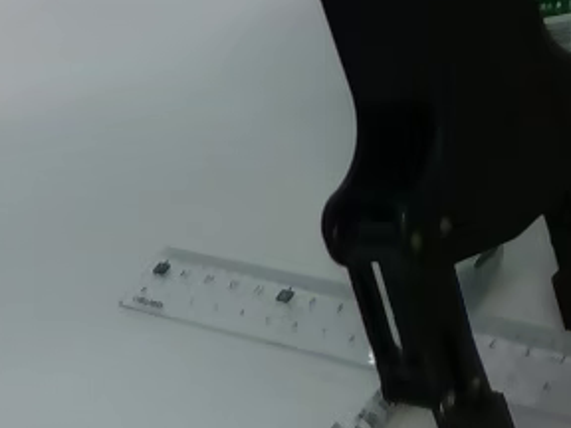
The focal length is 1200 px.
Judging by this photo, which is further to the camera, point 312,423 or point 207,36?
point 207,36

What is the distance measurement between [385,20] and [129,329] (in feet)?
0.543

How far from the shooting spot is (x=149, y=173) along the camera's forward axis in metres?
0.445

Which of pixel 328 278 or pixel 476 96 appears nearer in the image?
pixel 476 96

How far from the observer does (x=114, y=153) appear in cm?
45.8

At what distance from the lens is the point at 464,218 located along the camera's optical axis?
0.899 ft

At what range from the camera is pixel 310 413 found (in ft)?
1.144

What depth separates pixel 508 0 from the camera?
268 mm

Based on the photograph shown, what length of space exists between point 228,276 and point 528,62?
15.1cm

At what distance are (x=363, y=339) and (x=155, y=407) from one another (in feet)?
0.219

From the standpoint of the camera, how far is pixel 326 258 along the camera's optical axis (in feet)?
1.306

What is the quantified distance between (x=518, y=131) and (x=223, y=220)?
0.160m

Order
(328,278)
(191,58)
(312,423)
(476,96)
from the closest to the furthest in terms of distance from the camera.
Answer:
(476,96)
(312,423)
(328,278)
(191,58)

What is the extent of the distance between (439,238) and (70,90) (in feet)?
0.859

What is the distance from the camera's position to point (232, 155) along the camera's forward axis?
1.464 ft

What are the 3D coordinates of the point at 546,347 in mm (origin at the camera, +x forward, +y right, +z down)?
(355, 76, 39)

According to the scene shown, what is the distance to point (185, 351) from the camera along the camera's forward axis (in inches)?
14.74

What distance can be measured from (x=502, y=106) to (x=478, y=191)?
20 mm

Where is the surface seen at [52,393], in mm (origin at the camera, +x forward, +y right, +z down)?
(369, -73, 56)

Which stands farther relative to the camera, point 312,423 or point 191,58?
point 191,58

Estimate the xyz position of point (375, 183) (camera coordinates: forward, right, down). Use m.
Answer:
(0.270, 0.020, -0.007)

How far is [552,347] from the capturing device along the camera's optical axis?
0.355m

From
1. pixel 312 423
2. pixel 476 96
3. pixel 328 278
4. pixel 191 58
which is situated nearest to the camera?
pixel 476 96
